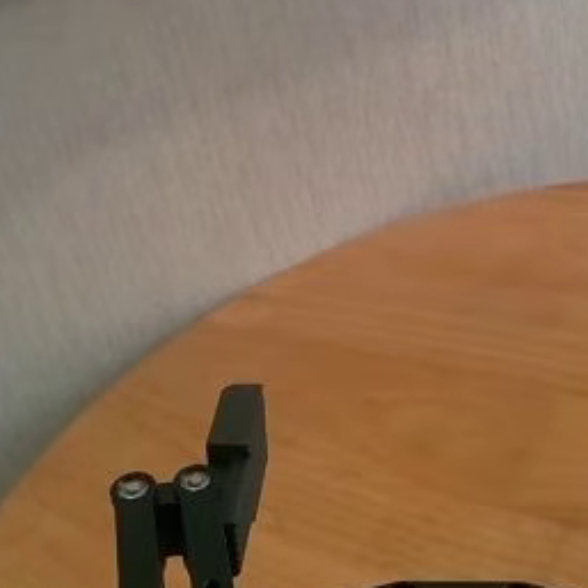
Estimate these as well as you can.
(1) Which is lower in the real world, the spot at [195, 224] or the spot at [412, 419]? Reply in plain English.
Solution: It's the spot at [412, 419].
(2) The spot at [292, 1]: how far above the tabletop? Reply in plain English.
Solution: Its height is 16.5 cm.
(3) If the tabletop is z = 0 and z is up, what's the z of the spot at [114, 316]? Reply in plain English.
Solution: It's 2.0 cm up.
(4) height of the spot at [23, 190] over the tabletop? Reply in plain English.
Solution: It's 11.5 cm up.
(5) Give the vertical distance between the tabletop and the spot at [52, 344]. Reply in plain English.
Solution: It's 1.9 cm up.
